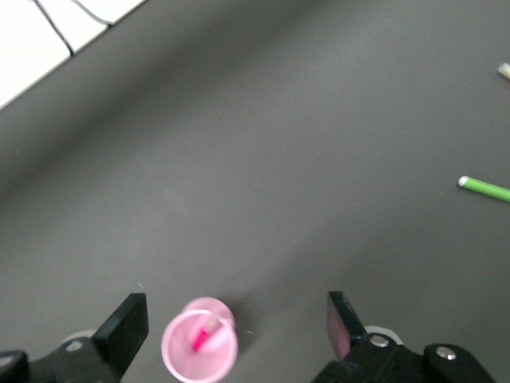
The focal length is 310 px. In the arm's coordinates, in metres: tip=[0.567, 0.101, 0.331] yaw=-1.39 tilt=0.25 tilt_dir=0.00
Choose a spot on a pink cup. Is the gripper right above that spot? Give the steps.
Pink cup: pixel (208, 365)
Spot straight below the gripper: (242, 266)
Gap right in the image: about -0.047 m
Gap up in the image: about -0.124 m
Image right, in the arm's axes = (cos(yaw), sin(yaw)) = (cos(-1.39), sin(-1.39)) = (0.180, -0.984)
Image up, in the arm's axes = (-sin(yaw), cos(yaw)) = (0.984, 0.180)
Move = gap right * image right + gap up * image up = -0.047 * (0.180, -0.984) + (-0.124) * (0.984, 0.180) = (-0.130, 0.024) m
New position = tip + move = (0.567, 0.101) + (-0.130, 0.024) = (0.437, 0.125) m
Length of the move = sqrt((-0.130)^2 + 0.024^2) = 0.132 m
Lined up (within 0.02 m)? 0.132 >= 0.02, so no
